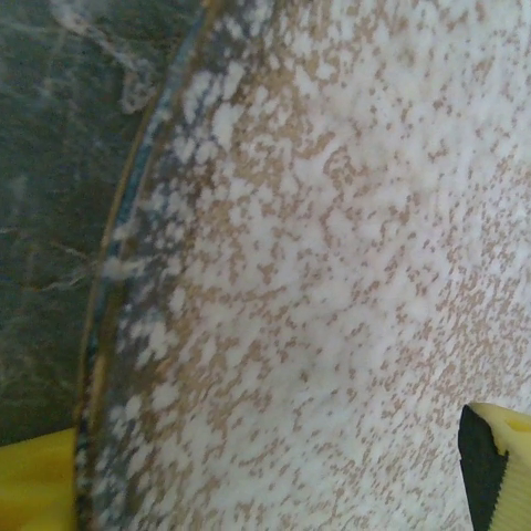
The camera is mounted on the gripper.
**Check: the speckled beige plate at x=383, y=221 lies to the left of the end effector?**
Nope

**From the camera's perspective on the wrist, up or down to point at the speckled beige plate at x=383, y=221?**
Up

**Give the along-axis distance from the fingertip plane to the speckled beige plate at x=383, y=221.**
0.020 m

